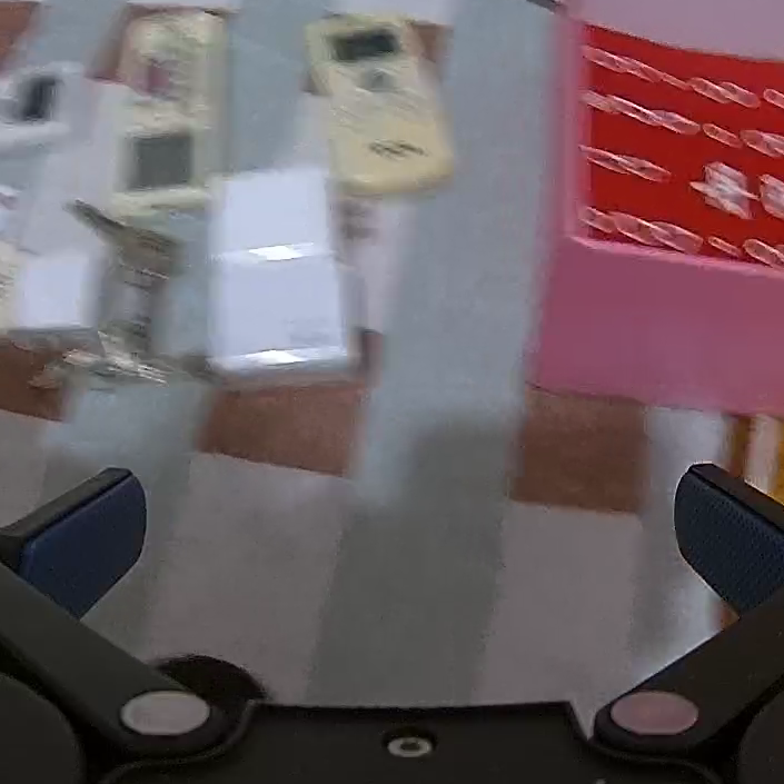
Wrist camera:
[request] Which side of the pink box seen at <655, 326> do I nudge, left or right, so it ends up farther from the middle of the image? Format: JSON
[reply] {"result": "left"}
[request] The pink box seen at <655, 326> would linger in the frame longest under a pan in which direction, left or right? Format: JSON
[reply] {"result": "right"}
